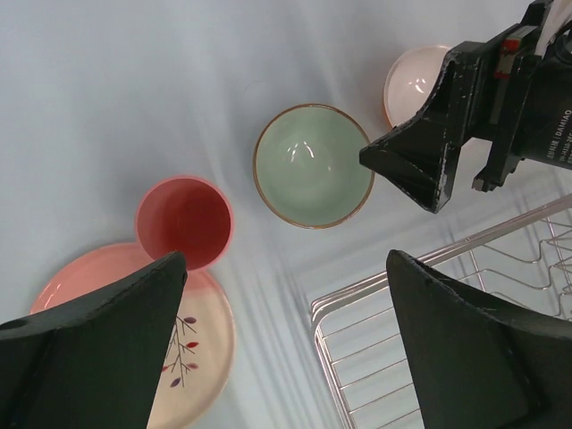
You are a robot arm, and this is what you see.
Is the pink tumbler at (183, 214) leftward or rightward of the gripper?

left

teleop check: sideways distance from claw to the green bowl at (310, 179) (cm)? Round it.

3 cm right

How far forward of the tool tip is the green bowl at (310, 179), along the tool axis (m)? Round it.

0.20 m

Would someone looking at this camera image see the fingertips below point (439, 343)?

no

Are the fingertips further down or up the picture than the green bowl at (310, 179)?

down

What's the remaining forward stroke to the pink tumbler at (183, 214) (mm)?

157 mm

